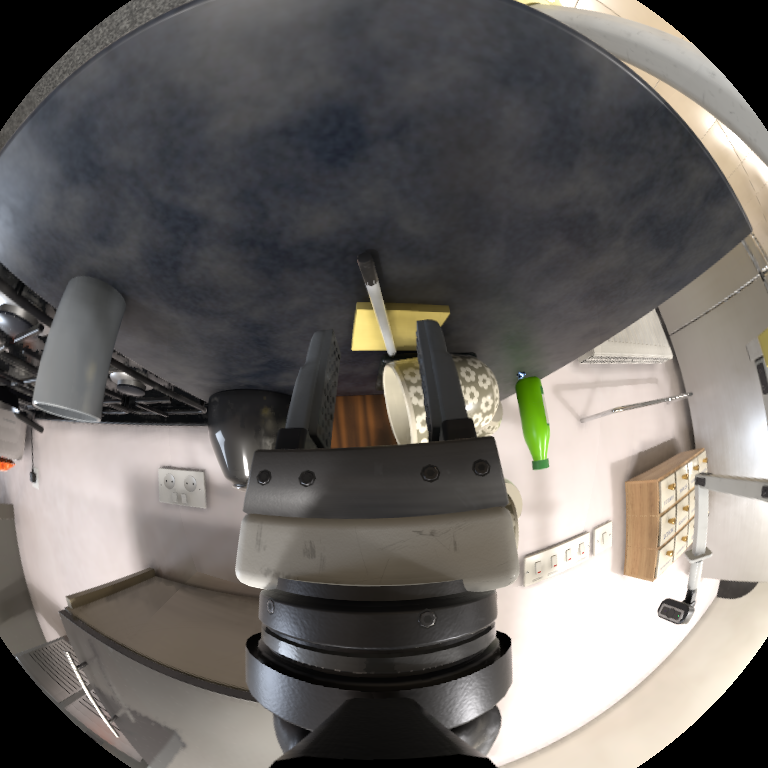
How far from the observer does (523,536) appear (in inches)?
21.28

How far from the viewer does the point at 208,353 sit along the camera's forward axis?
0.25 m

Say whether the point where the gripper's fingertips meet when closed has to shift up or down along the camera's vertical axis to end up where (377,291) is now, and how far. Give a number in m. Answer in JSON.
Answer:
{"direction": "up", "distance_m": 0.035}

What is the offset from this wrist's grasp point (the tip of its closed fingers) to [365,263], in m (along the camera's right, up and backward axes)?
(-0.006, 0.041, -0.007)

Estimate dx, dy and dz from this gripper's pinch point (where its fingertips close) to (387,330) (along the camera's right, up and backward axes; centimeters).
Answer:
(0.6, 2.0, -8.3)

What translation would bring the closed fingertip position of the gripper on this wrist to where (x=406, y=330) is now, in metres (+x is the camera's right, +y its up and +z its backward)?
(0.022, 0.023, -0.102)

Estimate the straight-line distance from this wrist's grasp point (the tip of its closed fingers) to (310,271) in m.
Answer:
0.07

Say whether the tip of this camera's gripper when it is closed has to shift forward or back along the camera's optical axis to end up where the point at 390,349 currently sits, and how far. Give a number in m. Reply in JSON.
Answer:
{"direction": "forward", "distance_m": 0.119}

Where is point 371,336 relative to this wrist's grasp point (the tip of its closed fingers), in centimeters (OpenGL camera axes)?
(-0.7, 1.9, -10.8)

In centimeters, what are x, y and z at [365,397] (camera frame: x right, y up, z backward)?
(-3.0, -2.2, -44.5)

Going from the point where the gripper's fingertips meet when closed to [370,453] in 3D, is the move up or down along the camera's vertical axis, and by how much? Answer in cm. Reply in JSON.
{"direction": "down", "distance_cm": 4.0}

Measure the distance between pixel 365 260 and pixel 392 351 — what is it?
0.12 m

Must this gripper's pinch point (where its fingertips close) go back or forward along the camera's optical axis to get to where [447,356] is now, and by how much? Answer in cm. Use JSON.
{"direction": "back", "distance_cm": 2.5}

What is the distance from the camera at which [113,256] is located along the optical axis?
0.10m

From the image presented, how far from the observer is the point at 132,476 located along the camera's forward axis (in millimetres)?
485

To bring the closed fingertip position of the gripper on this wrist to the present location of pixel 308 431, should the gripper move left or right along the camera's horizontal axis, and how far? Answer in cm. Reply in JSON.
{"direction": "left", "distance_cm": 2.2}

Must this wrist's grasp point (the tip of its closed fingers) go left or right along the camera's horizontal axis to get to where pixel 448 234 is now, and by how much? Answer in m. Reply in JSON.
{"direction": "right", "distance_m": 0.039}

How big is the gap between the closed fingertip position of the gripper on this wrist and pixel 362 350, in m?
0.15
